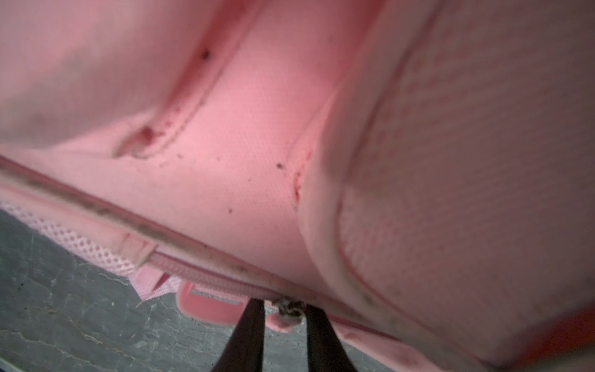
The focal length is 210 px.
What's the camera depth reading for the pink fabric at [257, 145]? -> 5.2 cm.
depth of the spot at [139, 303] relative to the spot at [129, 175], how much more -> 10.0 cm.
what is distance between the spot at [104, 338] and the pink fabric at [257, 145] -> 21.8 cm.
Measure the spot at [160, 295] to the spot at [279, 341], straight line. -> 9.5 cm.
What's the as-the-crow-flies distance from the spot at [90, 348] to the spot at [139, 303]? -> 6.7 cm.
camera to the spot at [279, 341] distance pls -> 15.7 cm.
How far from the camera would you say the spot at [160, 295] is? -> 15.5 cm.
What's the depth of the spot at [90, 348] in this frame? -> 17.0 cm.
